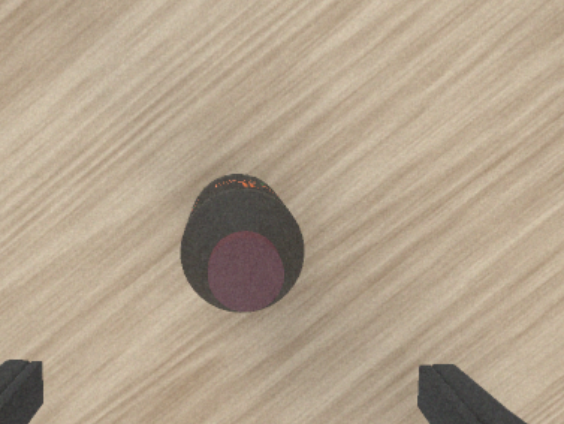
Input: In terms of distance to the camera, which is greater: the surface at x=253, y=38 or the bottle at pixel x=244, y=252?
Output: I'd go with the surface at x=253, y=38.
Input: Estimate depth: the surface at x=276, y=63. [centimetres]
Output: That's 34 centimetres.
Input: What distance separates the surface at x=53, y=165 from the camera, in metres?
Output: Roughly 0.33 metres from the viewpoint.
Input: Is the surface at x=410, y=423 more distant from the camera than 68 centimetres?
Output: no
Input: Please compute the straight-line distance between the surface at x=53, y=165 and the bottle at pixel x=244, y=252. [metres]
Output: 0.17 metres or so.
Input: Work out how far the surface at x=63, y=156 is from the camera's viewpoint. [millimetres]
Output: Maybe 330 millimetres.
